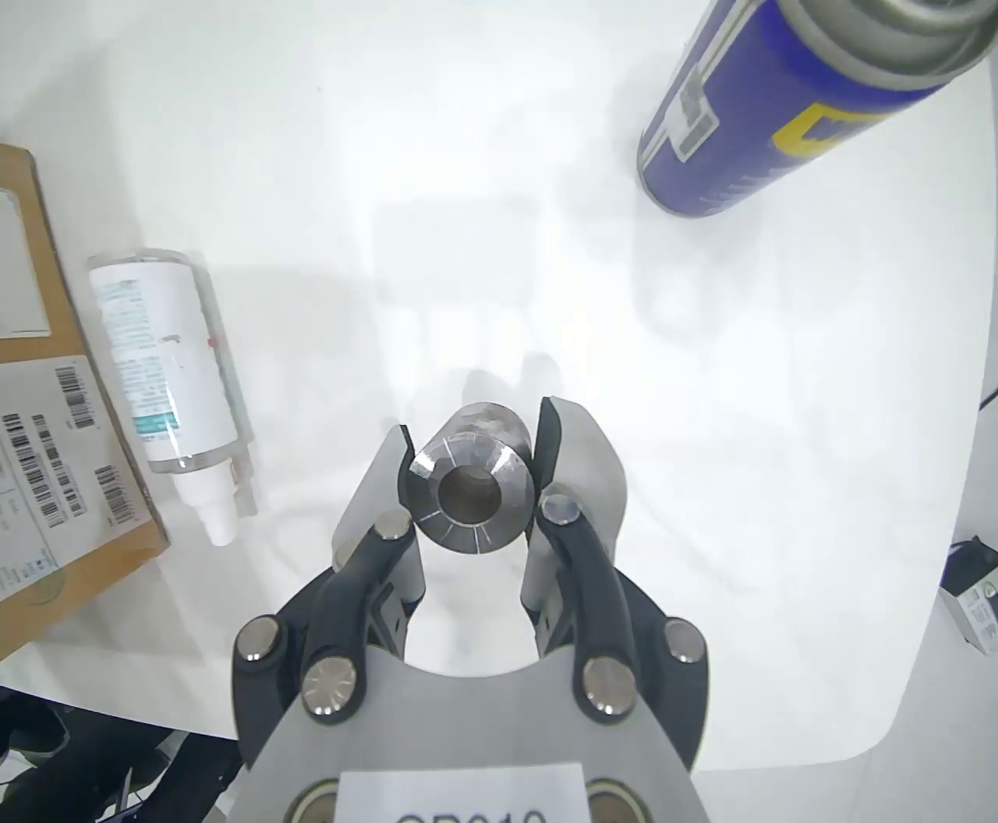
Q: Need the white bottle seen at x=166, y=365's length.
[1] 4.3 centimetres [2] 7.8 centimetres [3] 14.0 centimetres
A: [3] 14.0 centimetres
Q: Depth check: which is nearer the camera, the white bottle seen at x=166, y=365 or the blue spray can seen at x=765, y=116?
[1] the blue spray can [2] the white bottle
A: [1] the blue spray can
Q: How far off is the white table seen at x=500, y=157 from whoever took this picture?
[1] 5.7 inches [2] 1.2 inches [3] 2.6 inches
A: [1] 5.7 inches
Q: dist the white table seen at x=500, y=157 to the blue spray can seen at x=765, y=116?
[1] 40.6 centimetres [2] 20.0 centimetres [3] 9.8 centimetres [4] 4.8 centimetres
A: [3] 9.8 centimetres
